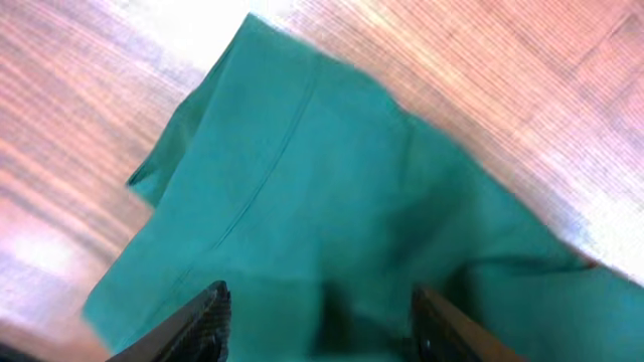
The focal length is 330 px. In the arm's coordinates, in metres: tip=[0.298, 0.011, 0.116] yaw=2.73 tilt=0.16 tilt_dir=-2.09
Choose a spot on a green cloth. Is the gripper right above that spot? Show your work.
Green cloth: pixel (327, 205)
Spot straight below the gripper: (318, 179)
Offset right in the image ≈ 0.007 m
Offset up in the image ≈ -0.018 m
Image right, in the arm's axes = (cos(yaw), sin(yaw)) = (cos(2.73), sin(2.73)) = (-0.916, 0.400)
Image up, in the arm's axes = (-sin(yaw), cos(yaw)) = (-0.400, -0.916)
Move = offset right · image right + offset up · image up = 0.007 · (-0.916, 0.400) + (-0.018) · (-0.400, -0.916) = (0.001, 0.019) m
Goal = tip + move = (0.298, 0.011) + (0.001, 0.019) = (0.299, 0.030) m
Length of the move = √(0.001² + 0.019²) = 0.019 m
Lined up (within 0.02 m)? 0.019 < 0.02, so yes
